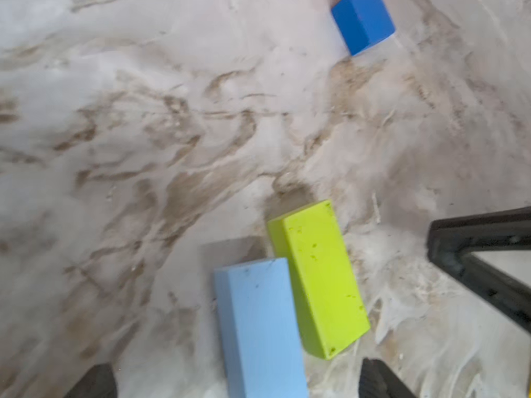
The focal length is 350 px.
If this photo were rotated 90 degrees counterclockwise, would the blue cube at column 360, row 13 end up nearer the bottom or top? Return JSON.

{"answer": "top"}

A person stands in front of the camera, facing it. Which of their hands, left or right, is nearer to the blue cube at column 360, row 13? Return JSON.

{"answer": "left"}

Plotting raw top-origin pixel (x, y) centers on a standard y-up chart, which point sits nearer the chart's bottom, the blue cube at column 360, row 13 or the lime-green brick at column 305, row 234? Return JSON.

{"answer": "the blue cube"}

